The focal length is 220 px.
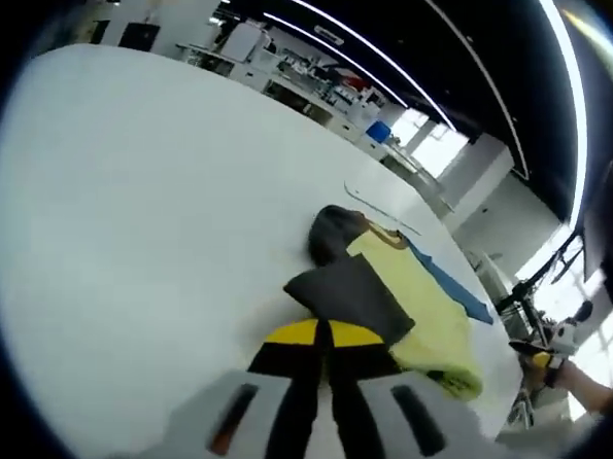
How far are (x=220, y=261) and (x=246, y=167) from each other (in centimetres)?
17.8

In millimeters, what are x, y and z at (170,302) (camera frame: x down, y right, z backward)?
(50, -97, -125)

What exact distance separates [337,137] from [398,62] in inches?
195.03

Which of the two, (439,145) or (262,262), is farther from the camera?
(439,145)

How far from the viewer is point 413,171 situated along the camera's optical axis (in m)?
2.859

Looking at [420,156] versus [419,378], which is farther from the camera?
[420,156]

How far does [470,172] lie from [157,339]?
5.073m

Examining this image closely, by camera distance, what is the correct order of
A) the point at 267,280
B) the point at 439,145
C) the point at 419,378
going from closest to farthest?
the point at 419,378
the point at 267,280
the point at 439,145

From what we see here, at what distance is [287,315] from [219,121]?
0.385 m

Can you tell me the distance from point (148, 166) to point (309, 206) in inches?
9.11

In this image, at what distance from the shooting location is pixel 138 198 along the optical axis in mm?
161

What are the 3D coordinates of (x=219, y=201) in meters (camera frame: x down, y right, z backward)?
(-0.031, -0.096, -0.225)

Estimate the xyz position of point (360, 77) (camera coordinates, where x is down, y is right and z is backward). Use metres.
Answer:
(-4.984, 1.661, -5.675)

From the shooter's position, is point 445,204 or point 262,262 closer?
point 262,262

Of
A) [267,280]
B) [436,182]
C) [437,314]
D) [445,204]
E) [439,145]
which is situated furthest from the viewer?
[439,145]

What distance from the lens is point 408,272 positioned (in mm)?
336

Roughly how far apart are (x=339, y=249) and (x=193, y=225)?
0.169m

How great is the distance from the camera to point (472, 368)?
147 mm

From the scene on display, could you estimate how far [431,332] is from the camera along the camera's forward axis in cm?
23.2

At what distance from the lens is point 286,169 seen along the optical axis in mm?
373

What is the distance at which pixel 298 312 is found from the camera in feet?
0.593

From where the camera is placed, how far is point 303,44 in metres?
4.783

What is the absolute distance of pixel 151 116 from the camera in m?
0.256
